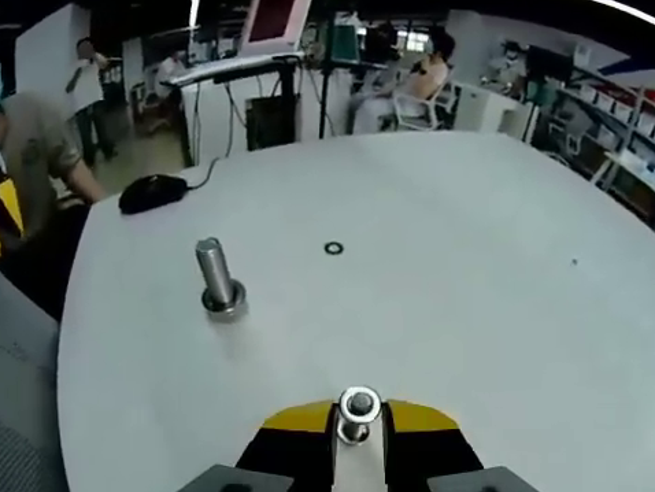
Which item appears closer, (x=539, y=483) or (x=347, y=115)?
(x=539, y=483)

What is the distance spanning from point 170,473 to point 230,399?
2.80 inches

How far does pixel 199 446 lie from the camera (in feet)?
0.454

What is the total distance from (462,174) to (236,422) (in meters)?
0.506

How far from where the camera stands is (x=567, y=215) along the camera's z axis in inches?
15.68

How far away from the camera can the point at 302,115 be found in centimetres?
200.9

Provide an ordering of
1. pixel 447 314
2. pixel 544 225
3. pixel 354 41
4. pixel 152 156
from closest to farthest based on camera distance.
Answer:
pixel 447 314, pixel 544 225, pixel 354 41, pixel 152 156

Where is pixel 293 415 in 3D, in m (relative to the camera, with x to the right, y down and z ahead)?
(-0.013, 0.059, 0.089)

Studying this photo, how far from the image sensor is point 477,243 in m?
0.311

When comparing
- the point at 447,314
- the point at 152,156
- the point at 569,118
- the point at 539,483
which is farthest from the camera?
the point at 569,118

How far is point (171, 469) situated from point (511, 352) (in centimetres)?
27.0

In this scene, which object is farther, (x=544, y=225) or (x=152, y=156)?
(x=152, y=156)

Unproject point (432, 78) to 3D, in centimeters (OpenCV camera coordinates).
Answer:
(72.3, -123.8, 175.6)

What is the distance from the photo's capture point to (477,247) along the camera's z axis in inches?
11.99

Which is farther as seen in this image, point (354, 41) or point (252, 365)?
point (354, 41)

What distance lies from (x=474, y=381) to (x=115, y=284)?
13.74 inches

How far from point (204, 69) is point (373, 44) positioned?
4.213 metres

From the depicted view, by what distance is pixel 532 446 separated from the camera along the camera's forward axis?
128 millimetres

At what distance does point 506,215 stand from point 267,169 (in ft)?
1.234

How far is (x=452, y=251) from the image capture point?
0.297 meters

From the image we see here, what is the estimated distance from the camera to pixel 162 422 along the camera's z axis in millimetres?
147

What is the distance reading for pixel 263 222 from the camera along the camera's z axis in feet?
1.081

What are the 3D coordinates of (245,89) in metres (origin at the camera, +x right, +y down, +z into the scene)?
(-0.570, -1.075, 1.726)
